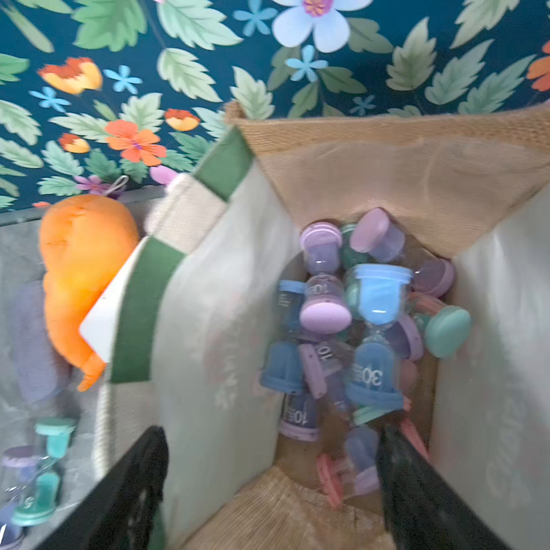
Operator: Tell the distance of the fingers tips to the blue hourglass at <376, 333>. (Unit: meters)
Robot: 0.197 m
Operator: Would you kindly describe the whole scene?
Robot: An open fabric bin with a pale lining holds a pile of small plastic sand timers in purple, blue, green and pink. To its left, an orange soft item and a few more timers lie on a grey surface. Dark gripper fingers show at the bottom, and a dark blue floral pattern fills the background.
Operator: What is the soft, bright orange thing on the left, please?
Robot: It looks like an orange plush toy, partly hidden behind the side of the bin.
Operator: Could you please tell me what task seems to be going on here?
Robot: The gripper seems to be picking up or putting away small sand timers in a fabric bin.
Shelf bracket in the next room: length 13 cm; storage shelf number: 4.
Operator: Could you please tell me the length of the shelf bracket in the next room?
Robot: The shelf bracket in the next room is 13 cm long.
